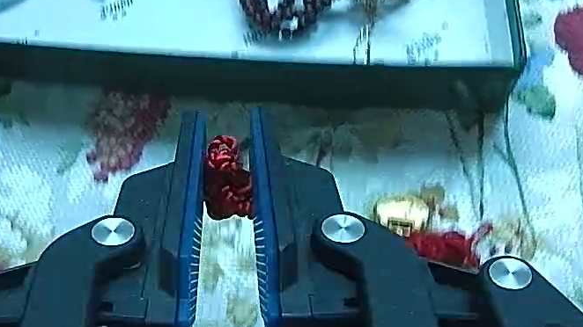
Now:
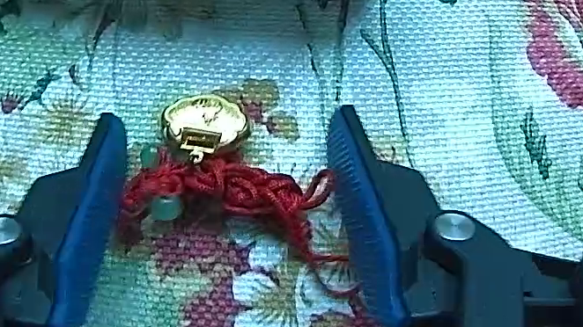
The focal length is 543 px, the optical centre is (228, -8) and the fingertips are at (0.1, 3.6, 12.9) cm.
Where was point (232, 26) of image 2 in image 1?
[410, 150]
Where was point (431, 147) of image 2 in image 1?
[543, 217]
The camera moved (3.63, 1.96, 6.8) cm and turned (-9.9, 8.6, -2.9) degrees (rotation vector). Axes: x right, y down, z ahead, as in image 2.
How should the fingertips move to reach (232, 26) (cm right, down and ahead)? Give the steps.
Match in image 1: (410, 150)
Lens distortion: too large to triangulate
Depth by eye ~ 14.4 cm
Right of the camera = (x - centre x) * depth / focal length = (232 - 228) * 14.4 / 543 = 0.1 cm
Down from the camera = (y - centre y) * depth / focal length = (26 - (-8)) * 14.4 / 543 = 0.9 cm
Offset = (right, down, depth) - fingertips = (0.1, 0.9, 14.4) - (0.1, 3.6, 12.9) = (0.0, -2.7, 1.5) cm
Is that point where the fingertips would close? no
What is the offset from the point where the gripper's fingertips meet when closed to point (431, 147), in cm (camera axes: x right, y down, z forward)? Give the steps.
Match in image 1: (543, 217)
Lens distortion: too large to triangulate
Depth by eye ~ 12.4 cm
Right of the camera ~ 5.1 cm
Down from the camera ~ 3.8 cm
Offset = (right, down, depth) - fingertips = (5.1, 3.8, 12.4) - (0.1, 3.6, 12.9) = (5.0, 0.2, -0.5) cm
Is that point where the fingertips would close? maybe
